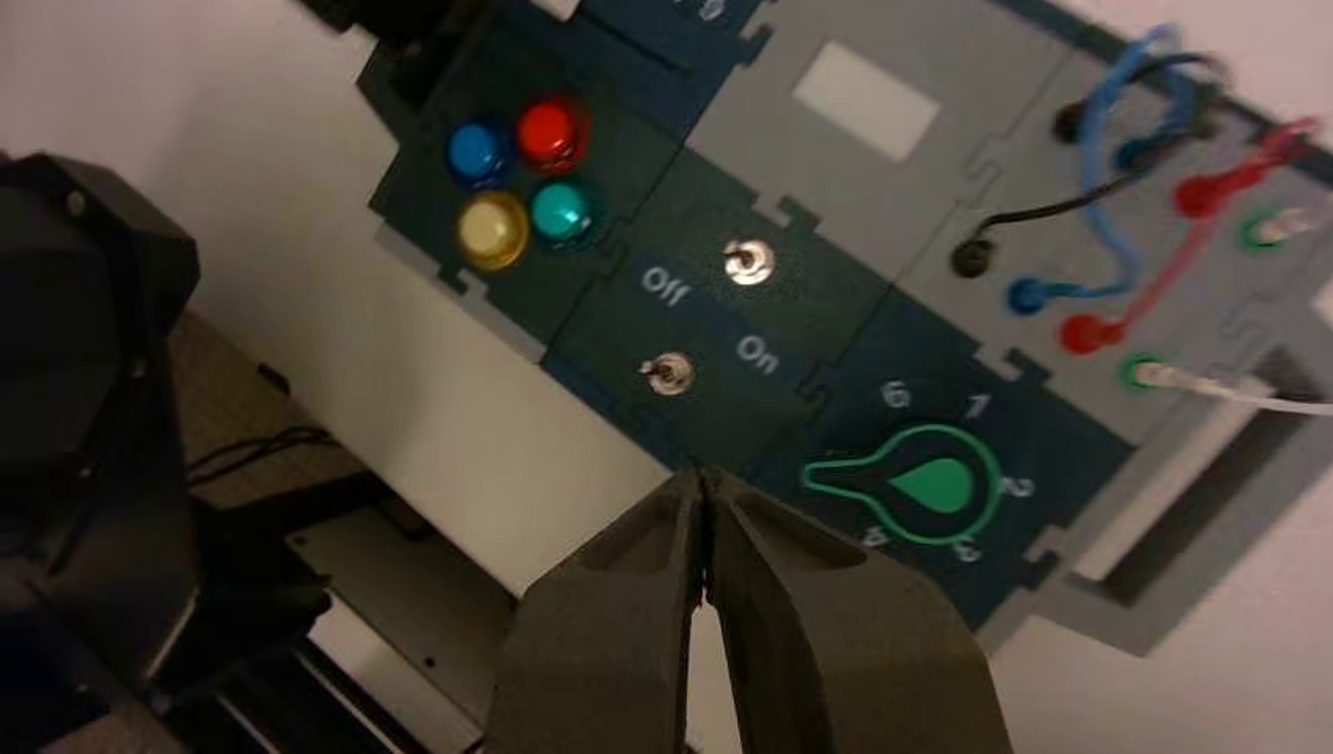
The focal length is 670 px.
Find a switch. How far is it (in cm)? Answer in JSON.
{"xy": [673, 374], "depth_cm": 27.0}
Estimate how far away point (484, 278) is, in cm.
29.1
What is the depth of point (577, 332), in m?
0.282
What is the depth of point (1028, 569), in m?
0.240
